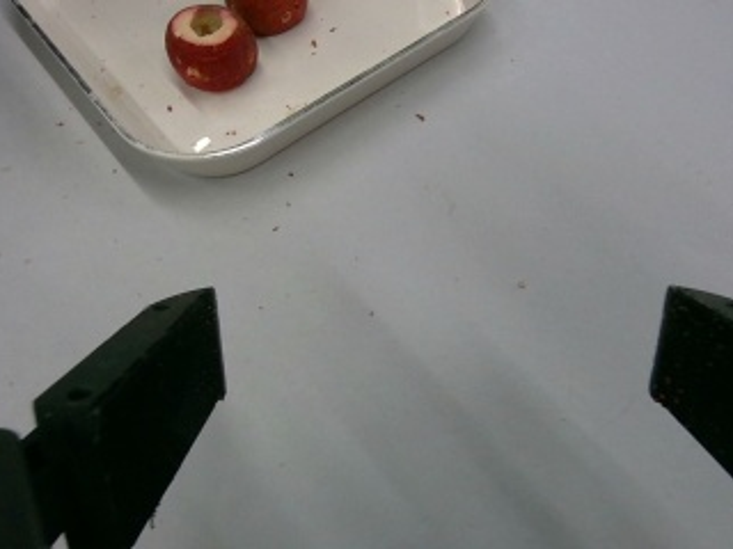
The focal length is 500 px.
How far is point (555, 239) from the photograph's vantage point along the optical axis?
156 mm

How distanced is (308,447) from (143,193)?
96 mm

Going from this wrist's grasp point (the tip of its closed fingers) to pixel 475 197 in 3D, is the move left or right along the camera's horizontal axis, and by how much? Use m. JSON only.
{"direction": "right", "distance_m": 0.021}

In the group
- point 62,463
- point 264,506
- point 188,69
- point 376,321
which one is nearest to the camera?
point 62,463

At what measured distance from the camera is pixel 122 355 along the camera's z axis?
70mm

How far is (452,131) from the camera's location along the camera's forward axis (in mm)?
174

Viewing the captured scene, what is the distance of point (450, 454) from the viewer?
128 mm

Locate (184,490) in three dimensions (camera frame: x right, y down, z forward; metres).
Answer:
(-0.045, 0.053, 0.125)

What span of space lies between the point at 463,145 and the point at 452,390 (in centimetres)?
8.5

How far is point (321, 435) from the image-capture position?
13.0cm

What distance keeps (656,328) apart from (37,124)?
0.211 metres

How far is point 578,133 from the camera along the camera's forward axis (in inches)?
6.84

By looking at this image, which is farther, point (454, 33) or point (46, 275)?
point (454, 33)

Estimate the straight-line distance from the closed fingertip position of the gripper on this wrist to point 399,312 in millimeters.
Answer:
34

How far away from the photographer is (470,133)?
0.569 feet

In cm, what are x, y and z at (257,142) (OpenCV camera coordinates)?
(-3.2, -3.9, 14.8)

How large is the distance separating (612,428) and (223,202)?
133 mm

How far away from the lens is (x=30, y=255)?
153 millimetres

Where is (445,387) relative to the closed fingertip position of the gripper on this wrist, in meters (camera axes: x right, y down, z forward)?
(0.007, 0.025, 0.024)

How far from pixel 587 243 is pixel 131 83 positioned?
165 mm

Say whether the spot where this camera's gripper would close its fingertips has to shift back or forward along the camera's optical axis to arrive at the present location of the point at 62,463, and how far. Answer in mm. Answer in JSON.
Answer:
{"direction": "back", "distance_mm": 54}

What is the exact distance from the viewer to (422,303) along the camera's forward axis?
0.480 ft

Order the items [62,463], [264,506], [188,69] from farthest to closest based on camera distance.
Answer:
1. [188,69]
2. [264,506]
3. [62,463]

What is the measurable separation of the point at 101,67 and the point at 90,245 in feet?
0.237

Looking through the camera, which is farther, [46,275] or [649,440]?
[46,275]

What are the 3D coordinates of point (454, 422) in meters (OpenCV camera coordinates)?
(0.024, 0.039, 0.131)
